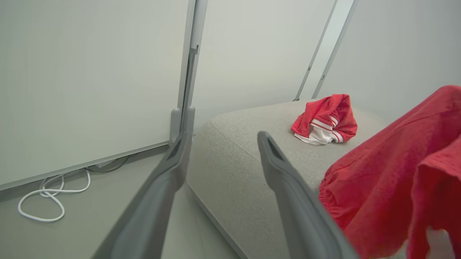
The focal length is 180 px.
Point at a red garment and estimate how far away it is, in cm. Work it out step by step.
Pixel: (325, 124)
Opposite edges: (292, 131), (352, 114)
Apparent size = sqrt((352 - 292)^2 + (131 - 114)^2) = 62 px
Real size: about 15.4 cm
Distance from the camera = focal length * real size / apparent size = 180 * 15.4 / 62 = 44.7 cm
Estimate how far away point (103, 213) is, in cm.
53.0
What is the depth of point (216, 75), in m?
0.80
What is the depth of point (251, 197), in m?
0.37
